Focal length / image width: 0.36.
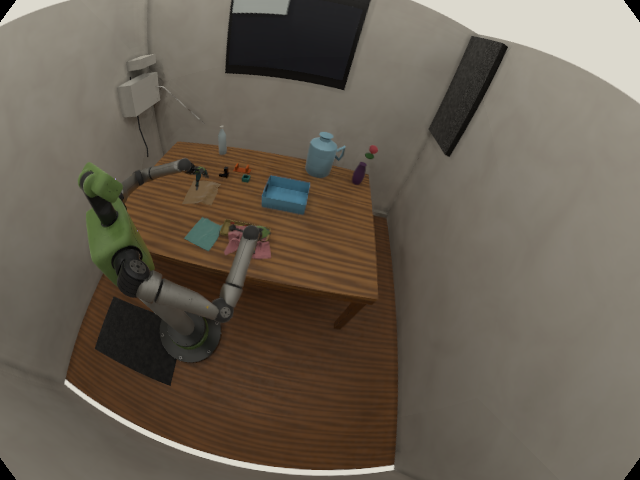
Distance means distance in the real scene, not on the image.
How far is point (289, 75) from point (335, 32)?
0.55m

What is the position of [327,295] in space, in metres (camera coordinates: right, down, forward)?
(0.043, 0.319, 1.313)

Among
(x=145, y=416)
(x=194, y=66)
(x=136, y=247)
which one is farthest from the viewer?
(x=194, y=66)

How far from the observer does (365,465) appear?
1.18 meters

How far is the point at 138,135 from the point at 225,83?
1.09 meters

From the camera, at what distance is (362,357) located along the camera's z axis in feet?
5.81

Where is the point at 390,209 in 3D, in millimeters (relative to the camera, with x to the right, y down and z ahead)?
(870, -376, 2774)

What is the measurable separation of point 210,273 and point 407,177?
7.130 feet

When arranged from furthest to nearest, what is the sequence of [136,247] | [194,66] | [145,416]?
[194,66], [145,416], [136,247]

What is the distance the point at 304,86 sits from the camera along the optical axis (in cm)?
174.2

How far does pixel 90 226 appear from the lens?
0.55 metres

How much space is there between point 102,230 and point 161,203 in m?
0.95

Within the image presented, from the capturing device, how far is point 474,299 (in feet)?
3.69

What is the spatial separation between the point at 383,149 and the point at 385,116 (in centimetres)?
36.6

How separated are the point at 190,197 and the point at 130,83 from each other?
1.32 meters

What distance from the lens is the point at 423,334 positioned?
154.9 cm

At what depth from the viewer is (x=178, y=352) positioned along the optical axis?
1.43 m

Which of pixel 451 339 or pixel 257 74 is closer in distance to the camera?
pixel 451 339

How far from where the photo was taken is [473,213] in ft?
4.18

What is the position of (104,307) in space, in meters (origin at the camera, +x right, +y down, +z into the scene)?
(-1.994, 0.625, 1.438)

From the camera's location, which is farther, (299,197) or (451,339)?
(299,197)

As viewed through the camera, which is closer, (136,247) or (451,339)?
(136,247)

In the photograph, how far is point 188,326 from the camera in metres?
1.39
